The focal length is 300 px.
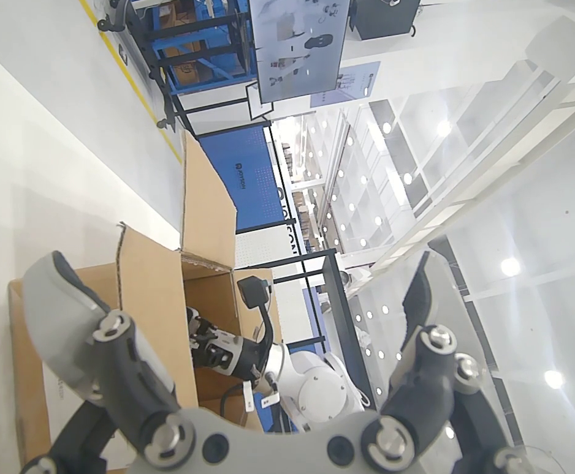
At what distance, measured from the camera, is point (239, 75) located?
293.8 centimetres

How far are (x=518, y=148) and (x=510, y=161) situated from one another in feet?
0.88

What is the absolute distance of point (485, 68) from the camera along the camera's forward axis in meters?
3.33

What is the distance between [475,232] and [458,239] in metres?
0.38

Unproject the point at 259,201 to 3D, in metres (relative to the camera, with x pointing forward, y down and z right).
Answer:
(3.012, -0.366, -0.286)

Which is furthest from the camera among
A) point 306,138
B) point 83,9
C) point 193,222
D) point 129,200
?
point 306,138

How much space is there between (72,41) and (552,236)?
5496 mm

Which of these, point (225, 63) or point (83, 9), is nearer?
point (83, 9)

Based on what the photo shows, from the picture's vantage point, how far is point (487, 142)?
13.986 feet

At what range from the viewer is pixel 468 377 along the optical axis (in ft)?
0.26

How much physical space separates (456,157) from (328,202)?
3.09 meters

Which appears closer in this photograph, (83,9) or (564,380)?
(83,9)

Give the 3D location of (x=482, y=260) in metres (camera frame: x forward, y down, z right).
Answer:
(5.103, 0.410, 3.403)

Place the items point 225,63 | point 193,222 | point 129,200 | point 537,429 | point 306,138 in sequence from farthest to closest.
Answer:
1. point 306,138
2. point 537,429
3. point 225,63
4. point 129,200
5. point 193,222

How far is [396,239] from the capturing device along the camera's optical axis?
625.6 cm

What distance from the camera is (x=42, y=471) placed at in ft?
0.20

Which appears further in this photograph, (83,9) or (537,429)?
(537,429)

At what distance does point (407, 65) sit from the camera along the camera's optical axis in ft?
10.05

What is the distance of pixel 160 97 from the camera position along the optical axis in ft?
9.02

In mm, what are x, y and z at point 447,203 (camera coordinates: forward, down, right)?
(4857, -560, 2627)

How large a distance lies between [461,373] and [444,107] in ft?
18.65

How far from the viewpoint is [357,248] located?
7003mm
